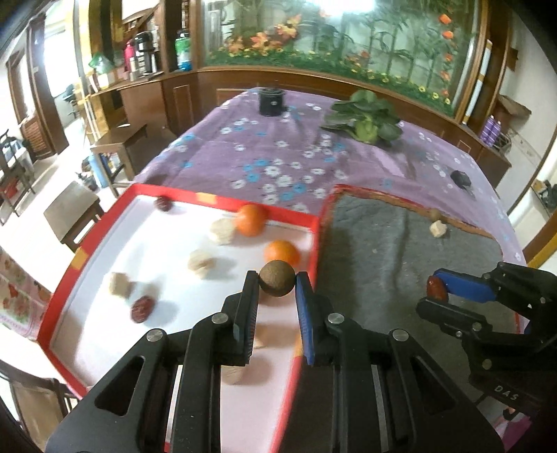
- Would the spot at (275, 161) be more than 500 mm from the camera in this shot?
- nope
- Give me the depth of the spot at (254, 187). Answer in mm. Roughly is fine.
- 303 mm
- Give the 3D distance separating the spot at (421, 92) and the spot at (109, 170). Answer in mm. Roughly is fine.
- 2230 mm
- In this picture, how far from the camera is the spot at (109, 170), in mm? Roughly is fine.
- 1184 mm
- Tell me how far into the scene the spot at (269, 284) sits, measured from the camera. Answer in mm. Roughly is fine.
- 114 mm
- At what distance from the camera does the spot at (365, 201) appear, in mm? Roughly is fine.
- 284 mm
